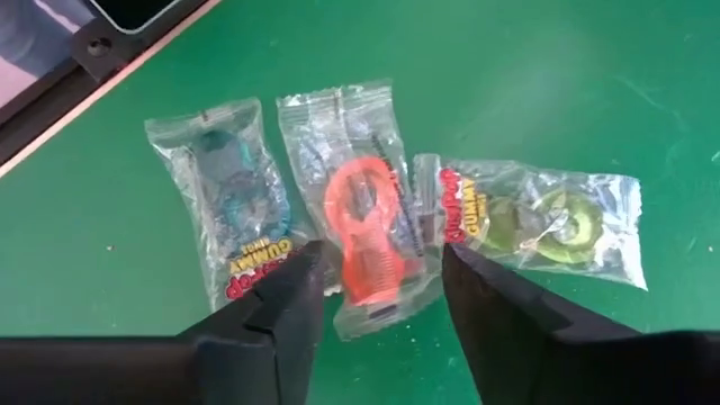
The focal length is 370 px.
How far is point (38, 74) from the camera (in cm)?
13.8
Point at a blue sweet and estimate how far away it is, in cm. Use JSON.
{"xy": [237, 208], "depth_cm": 11.9}
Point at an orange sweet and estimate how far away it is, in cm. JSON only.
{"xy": [366, 219], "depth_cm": 11.6}
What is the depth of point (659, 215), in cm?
12.3
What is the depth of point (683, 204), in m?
0.12
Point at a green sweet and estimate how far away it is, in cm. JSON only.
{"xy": [540, 219], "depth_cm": 12.1}
